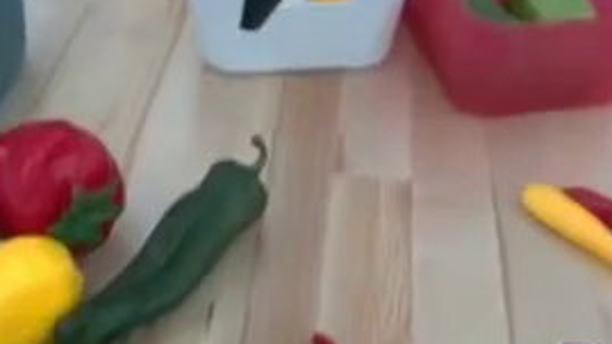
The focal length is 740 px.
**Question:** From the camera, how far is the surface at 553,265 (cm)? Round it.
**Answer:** Around 38 centimeters.

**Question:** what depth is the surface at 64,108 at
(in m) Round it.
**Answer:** Around 0.45 meters.

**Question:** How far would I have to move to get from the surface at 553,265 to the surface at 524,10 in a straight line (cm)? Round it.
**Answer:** Around 19 centimeters.

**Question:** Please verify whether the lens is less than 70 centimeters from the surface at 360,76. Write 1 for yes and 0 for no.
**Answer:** 1

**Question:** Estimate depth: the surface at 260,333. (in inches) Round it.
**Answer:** Around 13 inches.

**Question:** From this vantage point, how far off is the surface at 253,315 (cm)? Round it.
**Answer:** Around 34 centimeters.

